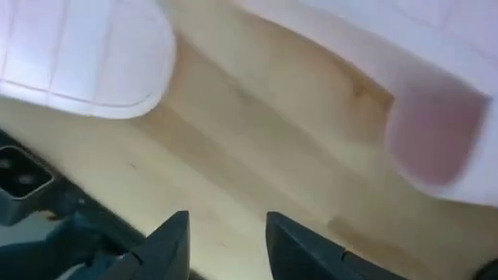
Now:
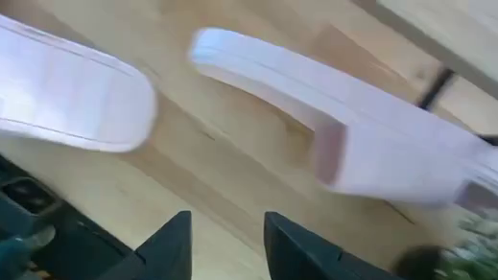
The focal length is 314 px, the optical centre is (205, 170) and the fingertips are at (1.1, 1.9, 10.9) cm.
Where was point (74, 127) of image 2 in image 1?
[61, 83]
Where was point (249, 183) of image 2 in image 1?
[295, 162]
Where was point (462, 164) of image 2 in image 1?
out of view
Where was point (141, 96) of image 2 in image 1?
[155, 40]
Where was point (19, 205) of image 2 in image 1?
out of view
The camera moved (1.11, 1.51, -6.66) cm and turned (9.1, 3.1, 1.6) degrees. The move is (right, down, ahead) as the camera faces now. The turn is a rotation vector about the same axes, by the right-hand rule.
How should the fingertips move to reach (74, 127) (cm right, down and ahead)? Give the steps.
Same point in image 1: (61, 83)
Lens distortion: small
With the camera's turn undone = (61, 83) rotated by (-9.1, -3.1, -1.6) degrees = (43, 138)
Disparity in x = 43 - 74 = -31 px
Pixels from centre = 43 - 205 = -162 px
Depth = (focal length * move right - pixels from centre * move ahead) / disparity = (314 * 1.11 - (-162) * (-6.66)) / (-31) = (348.54 - 1078.92) / (-31) = -730.38 / (-31) = 23.6 cm
Right of the camera ≈ -10.0 cm
Down from the camera ≈ -3.3 cm
Offset = (right, down, depth) - fingertips = (-10.0, -3.3, 23.6) - (1.1, 1.9, 10.9) = (-11.1, -5.2, 12.7) cm
Between the fingers? no
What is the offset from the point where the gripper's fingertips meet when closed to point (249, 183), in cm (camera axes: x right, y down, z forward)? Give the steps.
Same point in image 1: (295, 162)
Lens distortion: small
With the camera's turn undone = (295, 162) rotated by (-9.1, -3.1, -1.6) degrees = (278, 210)
Disparity in x = 278 - 249 = 29 px
Pixels from centre = 278 - 205 = 73 px
Depth = (focal length * move right - pixels from centre * move ahead) / disparity = (314 * 1.11 - 73 * (-6.66)) / 29 = (348.54 - (-486.18)) / 29 = 834.72 / 29 = 28.8 cm
Right of the camera = (x - centre x) * depth / focal length = (249 - 205) * 28.8 / 314 = 4.0 cm
Down from the camera = (y - centre y) * depth / focal length = (183 - 170) * 28.8 / 314 = 1.2 cm
Offset = (right, down, depth) - fingertips = (4.0, 1.2, 28.8) - (1.1, 1.9, 10.9) = (2.9, -0.7, 17.9) cm
Between the fingers? no
